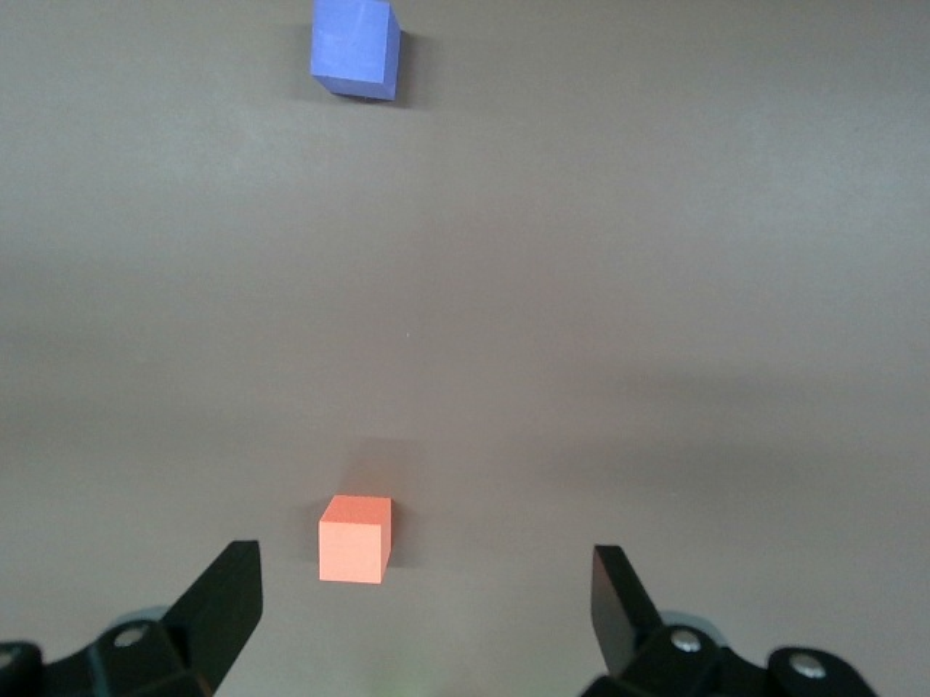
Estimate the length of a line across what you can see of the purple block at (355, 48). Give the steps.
Physical span ≈ 7.1 cm
Edges: (311, 46), (398, 51)
Apparent span = √((398 - 311)² + (51 - 46)²) = 87 px
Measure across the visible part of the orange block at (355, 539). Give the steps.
Physical span ≈ 8.5 cm
Edges: (355, 495), (355, 583)
Apparent span = 583 - 495 = 88 px
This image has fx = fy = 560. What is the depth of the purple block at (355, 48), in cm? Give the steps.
Distance = focal length × physical span / apparent span = 560 × 7.1 / 87 = 45.7 cm
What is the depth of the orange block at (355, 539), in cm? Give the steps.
Distance = focal length × physical span / apparent span = 560 × 8.5 / 88 = 54.1 cm
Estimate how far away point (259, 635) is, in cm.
62.6
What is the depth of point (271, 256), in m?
0.537
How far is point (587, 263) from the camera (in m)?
0.534
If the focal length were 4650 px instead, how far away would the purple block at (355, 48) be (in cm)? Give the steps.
Distance = focal length × physical span / apparent span = 4650 × 7.1 / 87 = 379.5 cm
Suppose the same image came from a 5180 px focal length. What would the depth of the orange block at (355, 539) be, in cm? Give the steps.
Distance = focal length × physical span / apparent span = 5180 × 8.5 / 88 = 500.3 cm
